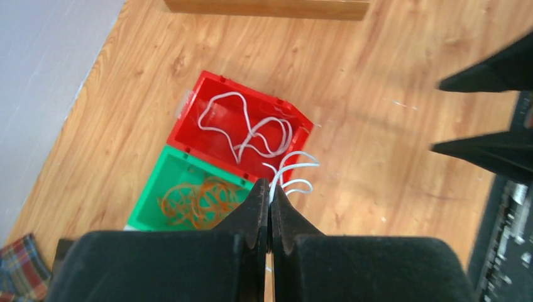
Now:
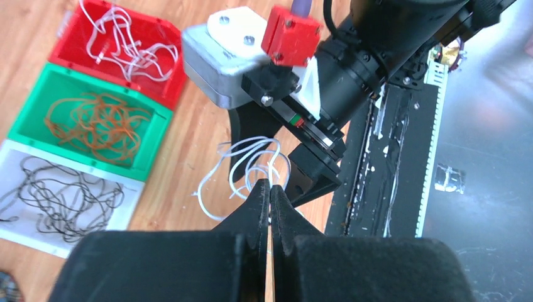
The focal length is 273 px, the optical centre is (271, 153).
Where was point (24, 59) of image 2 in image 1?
[135, 122]
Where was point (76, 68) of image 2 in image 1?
[193, 153]
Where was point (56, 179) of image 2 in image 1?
hidden
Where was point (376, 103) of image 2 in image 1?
[514, 196]
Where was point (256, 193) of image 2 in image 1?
on the gripper
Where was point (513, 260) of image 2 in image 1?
out of view
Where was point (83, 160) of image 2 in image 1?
hidden
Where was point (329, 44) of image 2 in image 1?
moved
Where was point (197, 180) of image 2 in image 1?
hidden
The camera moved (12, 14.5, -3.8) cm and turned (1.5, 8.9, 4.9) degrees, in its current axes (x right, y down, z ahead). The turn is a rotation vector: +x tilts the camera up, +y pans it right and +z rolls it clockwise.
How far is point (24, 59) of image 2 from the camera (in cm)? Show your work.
Same point in image 1: (135, 122)
Lens distortion: small
Corrected for the turn = (135, 122) rotated by (-1.5, -8.9, -4.9) degrees = (75, 141)
Disparity in y = 141 - 59 = 82 px
Pixels from centre = 141 - 153 = -12 px
Depth = (focal length * move down - pixels from centre * move ahead) / disparity = (273 * 14.5 - (-12) * (-3.8)) / 82 = (3958.5 - 45.6) / 82 = 3912.9 / 82 = 47.7 cm
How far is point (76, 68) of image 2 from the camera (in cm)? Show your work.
Same point in image 1: (193, 153)
Lens distortion: small
Corrected for the turn = (193, 153) rotated by (-1.5, -8.9, -4.9) degrees = (145, 169)
Disparity in y = 169 - 68 = 101 px
Pixels from centre = 169 - 153 = 16 px
Depth = (focal length * move down - pixels from centre * move ahead) / disparity = (273 * 14.5 - 16 * (-3.8)) / 101 = (3958.5 - (-60.8)) / 101 = 4019.3 / 101 = 39.8 cm
